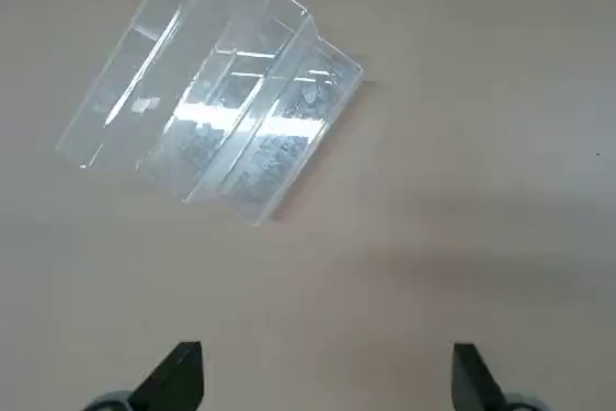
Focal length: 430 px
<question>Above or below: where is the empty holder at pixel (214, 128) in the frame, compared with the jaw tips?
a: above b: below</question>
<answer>a</answer>
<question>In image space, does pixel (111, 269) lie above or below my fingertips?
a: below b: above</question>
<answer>b</answer>
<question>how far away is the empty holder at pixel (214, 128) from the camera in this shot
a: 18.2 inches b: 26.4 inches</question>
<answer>a</answer>
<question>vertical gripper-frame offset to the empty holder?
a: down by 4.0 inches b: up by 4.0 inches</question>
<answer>b</answer>
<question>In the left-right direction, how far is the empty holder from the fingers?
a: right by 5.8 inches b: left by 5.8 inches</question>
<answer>b</answer>
